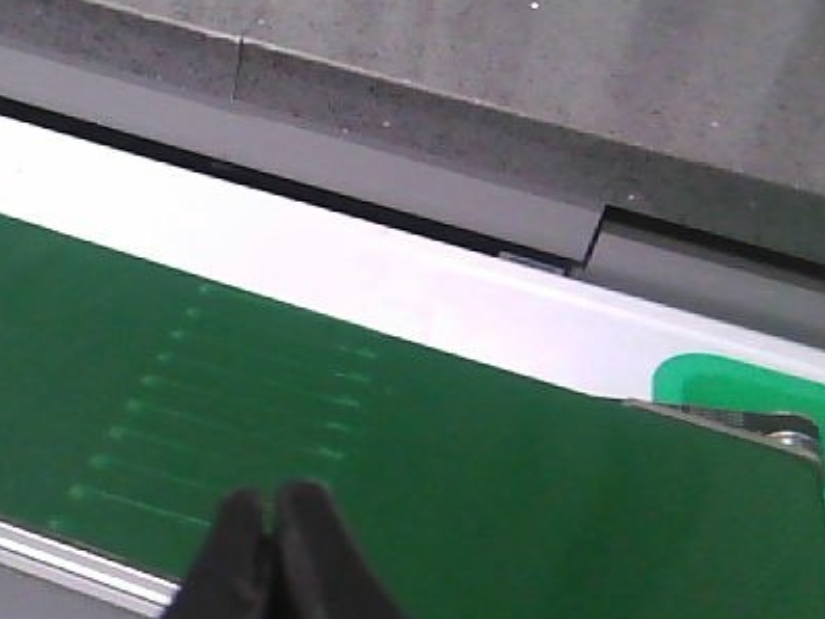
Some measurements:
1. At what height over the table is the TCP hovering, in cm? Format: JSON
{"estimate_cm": 24.2}
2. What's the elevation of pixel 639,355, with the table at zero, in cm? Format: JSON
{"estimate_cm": 0.0}
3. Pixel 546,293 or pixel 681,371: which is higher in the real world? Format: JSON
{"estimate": "pixel 681,371"}
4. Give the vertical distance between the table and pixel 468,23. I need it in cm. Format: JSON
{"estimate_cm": 9.4}
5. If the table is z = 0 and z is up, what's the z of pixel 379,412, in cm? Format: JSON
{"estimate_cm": 6.8}
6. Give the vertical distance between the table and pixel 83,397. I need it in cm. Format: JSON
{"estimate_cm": 6.7}
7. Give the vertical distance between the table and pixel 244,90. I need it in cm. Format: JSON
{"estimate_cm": 6.5}
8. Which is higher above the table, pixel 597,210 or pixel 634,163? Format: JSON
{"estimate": "pixel 634,163"}
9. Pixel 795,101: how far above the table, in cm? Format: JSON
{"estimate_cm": 9.6}
